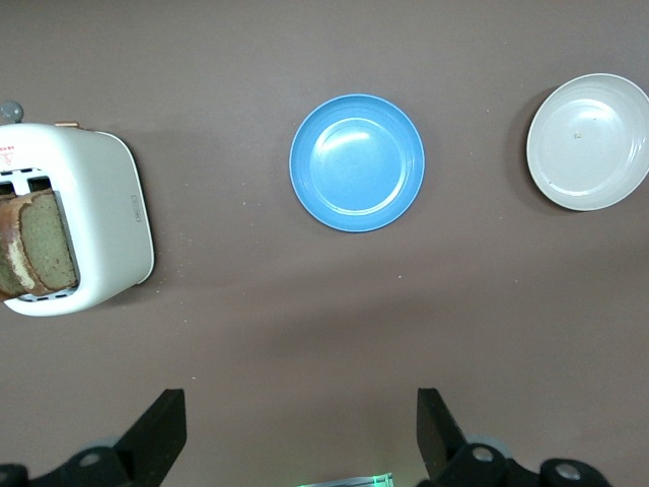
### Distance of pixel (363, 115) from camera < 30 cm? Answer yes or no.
no

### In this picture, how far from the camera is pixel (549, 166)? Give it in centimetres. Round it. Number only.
60

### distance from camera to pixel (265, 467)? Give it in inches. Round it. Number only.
27

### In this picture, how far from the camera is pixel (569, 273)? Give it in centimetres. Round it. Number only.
64

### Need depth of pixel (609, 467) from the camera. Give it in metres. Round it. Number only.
0.71

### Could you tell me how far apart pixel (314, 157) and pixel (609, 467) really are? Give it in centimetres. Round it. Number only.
76

